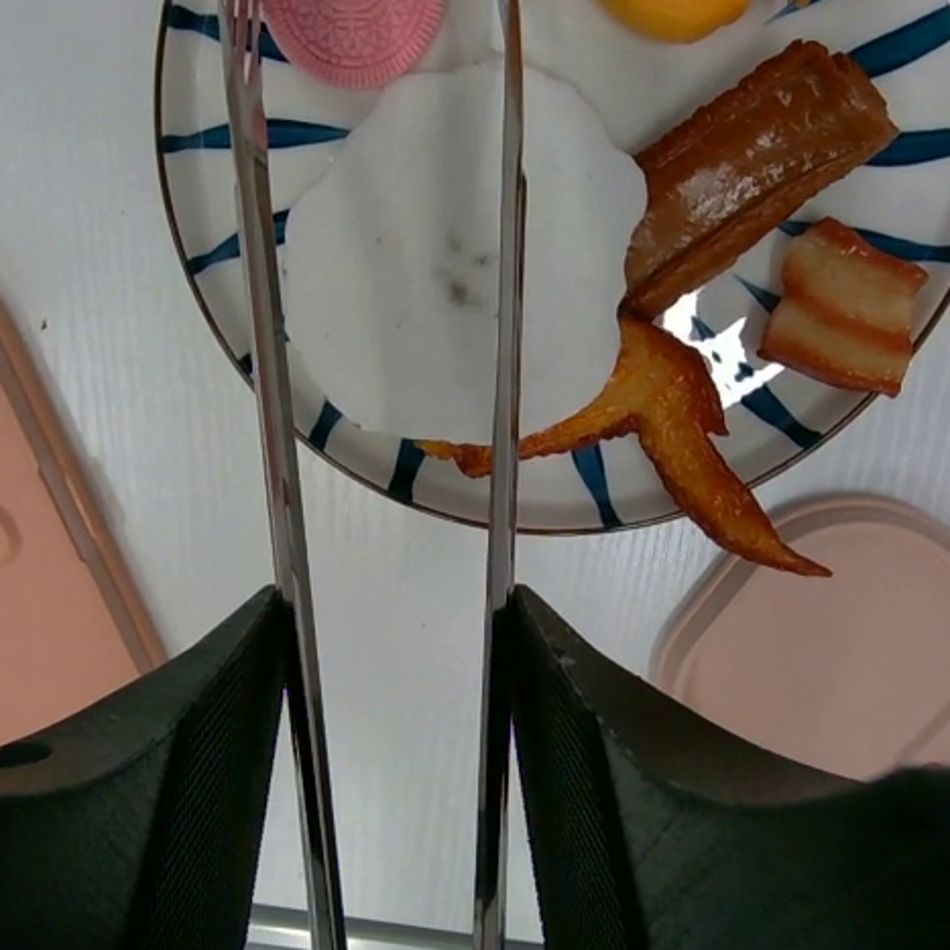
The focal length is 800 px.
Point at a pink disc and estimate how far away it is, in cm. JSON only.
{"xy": [357, 29], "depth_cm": 19.2}
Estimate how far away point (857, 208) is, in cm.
19.5
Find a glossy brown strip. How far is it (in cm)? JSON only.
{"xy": [759, 145], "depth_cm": 18.1}
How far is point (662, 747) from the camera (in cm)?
7.7
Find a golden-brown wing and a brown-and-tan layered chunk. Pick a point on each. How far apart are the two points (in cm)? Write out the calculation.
Golden-brown wing: at (688, 430), depth ≈ 19.6 cm
Brown-and-tan layered chunk: at (835, 314), depth ≈ 19.1 cm
Gap across the image ≈ 4.4 cm
Depth gap = 19.6 - 19.1 = 0.5 cm
Straight-line distance = √(gap across the image² + depth gap²) = √(4.4² + 0.5²) = 4.4 cm
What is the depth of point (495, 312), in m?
0.192
